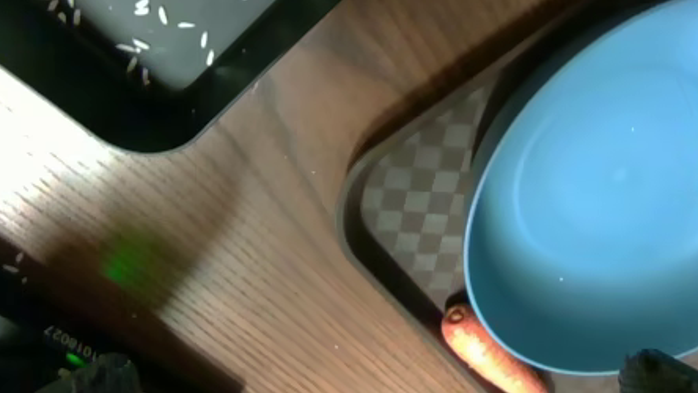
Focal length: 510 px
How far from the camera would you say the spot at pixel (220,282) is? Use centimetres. 26.8 cm.
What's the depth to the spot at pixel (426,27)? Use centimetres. 21.6 cm.
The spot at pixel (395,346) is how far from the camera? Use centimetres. 31.0 cm.
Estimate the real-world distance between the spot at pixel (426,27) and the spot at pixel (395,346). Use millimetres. 189 mm.
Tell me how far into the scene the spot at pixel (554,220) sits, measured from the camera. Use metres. 0.269 m.
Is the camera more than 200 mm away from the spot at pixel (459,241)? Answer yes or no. Yes.
